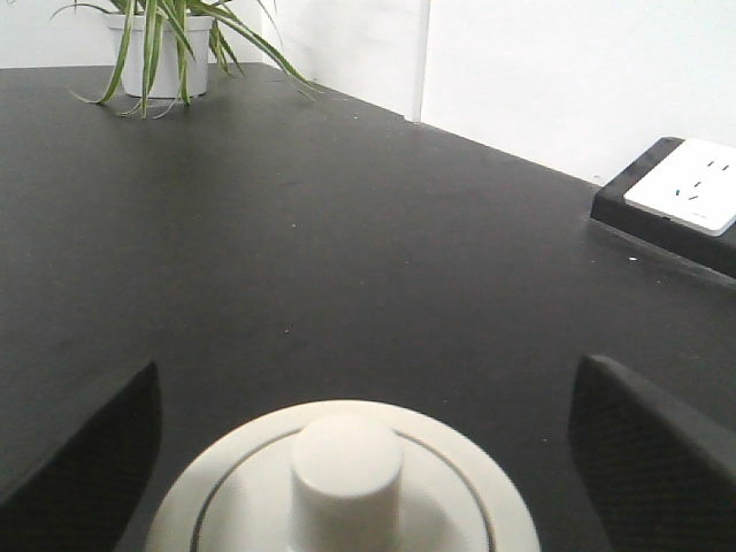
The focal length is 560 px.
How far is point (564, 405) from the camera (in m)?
0.280
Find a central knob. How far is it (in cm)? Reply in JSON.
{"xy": [346, 454], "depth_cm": 11.1}
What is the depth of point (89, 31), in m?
1.269
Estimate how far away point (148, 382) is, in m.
0.107
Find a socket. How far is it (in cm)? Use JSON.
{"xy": [688, 190], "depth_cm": 46.0}
